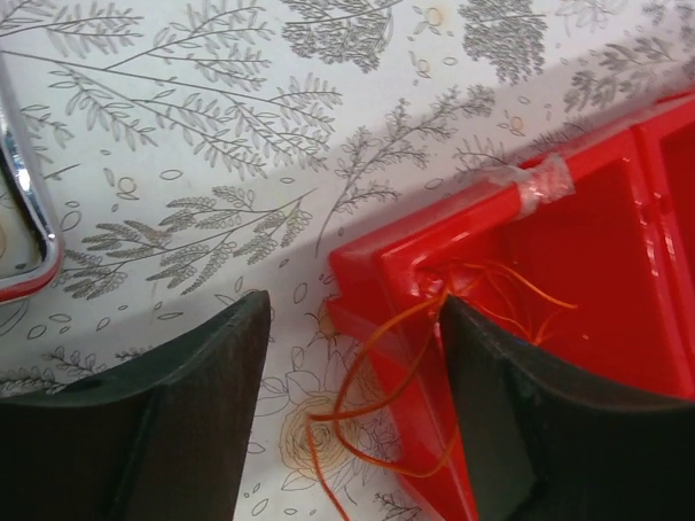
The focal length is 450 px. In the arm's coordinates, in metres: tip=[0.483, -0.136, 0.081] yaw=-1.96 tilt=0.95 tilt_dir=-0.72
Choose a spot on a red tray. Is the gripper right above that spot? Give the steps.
Red tray: at (482, 194)
Spot straight below the gripper: (353, 304)
Offset right in the image: about 0.040 m
Offset up in the image: about 0.037 m
Image right, in the arm's axes = (cos(yaw), sin(yaw)) = (cos(-1.96), sin(-1.96)) = (-0.379, -0.925)
Image up, in the arm's axes = (-sin(yaw), cos(yaw)) = (0.925, -0.379)
Move = offset right * image right + offset up * image up = 0.040 * (-0.379, -0.925) + 0.037 * (0.925, -0.379) = (0.019, -0.051) m
Goal = tip + move = (0.483, -0.136) + (0.019, -0.051) = (0.502, -0.187) m
Distance to move = sqrt(0.019^2 + (-0.051)^2) = 0.054 m
Lined up (within 0.02 m)? 0.054 >= 0.02, so no
